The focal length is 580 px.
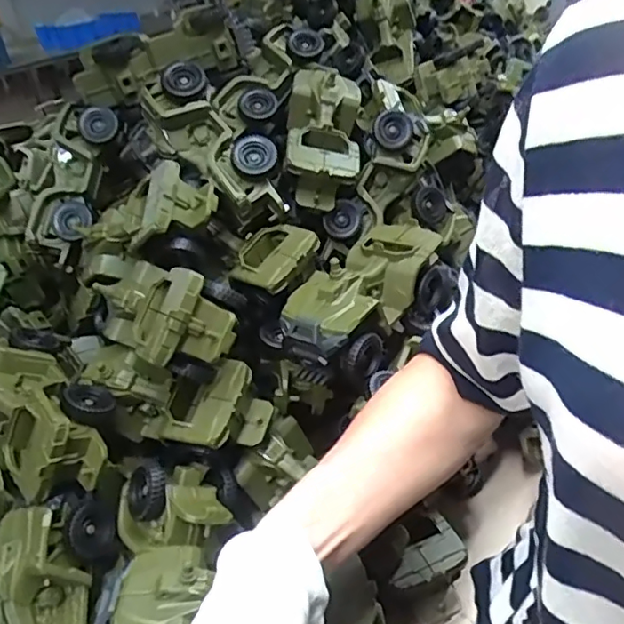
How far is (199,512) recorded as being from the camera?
0.433 meters

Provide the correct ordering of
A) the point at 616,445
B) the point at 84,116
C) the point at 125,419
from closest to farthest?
1. the point at 616,445
2. the point at 125,419
3. the point at 84,116

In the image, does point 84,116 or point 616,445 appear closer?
point 616,445

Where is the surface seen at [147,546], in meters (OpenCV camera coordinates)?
(-0.123, 0.175, 0.432)

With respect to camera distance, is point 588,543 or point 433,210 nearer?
point 588,543

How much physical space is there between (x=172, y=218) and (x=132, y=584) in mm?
293

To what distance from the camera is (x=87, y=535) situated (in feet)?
1.548

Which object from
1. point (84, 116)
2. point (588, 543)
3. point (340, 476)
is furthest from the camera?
point (84, 116)

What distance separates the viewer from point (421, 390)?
1.291 feet

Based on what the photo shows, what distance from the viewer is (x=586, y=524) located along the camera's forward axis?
0.757ft

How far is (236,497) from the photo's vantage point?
494mm

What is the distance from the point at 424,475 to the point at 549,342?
0.152 m

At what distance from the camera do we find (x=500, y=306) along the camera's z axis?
317 millimetres

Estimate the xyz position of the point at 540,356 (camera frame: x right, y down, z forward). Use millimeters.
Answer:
(106, 21, 268)

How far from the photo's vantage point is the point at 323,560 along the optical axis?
32.0 cm

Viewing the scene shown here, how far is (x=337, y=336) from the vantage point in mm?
461

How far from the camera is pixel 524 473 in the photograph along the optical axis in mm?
627

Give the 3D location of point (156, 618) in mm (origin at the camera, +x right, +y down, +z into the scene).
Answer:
(-101, 199, 376)

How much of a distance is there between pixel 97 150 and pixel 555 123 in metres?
0.534

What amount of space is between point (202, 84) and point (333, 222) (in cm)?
19.2

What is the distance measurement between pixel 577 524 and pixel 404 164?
481 mm

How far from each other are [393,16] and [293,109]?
29.3 cm

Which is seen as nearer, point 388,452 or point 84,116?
point 388,452
